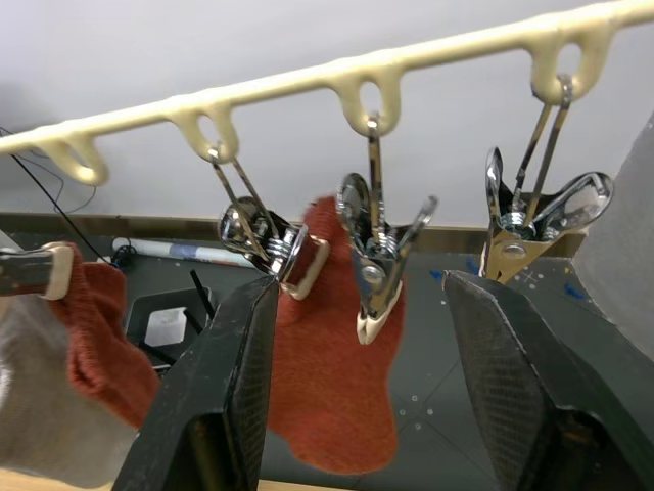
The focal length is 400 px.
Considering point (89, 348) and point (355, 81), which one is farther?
point (89, 348)

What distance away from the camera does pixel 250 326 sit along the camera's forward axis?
74 mm

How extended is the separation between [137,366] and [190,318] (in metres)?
0.814

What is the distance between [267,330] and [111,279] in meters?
0.186

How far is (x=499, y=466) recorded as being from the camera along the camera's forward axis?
7.4 centimetres

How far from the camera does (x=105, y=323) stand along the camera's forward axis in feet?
0.715

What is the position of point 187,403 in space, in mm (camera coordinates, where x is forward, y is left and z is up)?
(61, 21, -24)

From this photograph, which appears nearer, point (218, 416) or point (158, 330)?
point (218, 416)

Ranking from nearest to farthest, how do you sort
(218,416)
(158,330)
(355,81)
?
(218,416)
(355,81)
(158,330)

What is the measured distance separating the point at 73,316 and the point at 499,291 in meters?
0.210

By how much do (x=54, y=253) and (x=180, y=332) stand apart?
0.856 m

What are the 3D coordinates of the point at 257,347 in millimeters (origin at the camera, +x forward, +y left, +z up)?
(75, 13, -19)

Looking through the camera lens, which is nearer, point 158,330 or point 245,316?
point 245,316

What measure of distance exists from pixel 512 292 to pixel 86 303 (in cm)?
20.9

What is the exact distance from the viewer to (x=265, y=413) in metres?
0.081

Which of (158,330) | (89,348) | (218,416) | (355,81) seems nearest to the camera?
(218,416)

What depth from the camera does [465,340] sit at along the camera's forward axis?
9.5 centimetres

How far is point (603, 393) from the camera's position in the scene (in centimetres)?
6.1

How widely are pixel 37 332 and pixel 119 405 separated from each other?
58 mm

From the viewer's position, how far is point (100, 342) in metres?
0.213

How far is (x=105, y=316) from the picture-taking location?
0.730ft

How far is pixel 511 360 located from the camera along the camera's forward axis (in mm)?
70

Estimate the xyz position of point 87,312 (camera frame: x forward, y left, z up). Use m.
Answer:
(0.209, 0.126, -0.036)
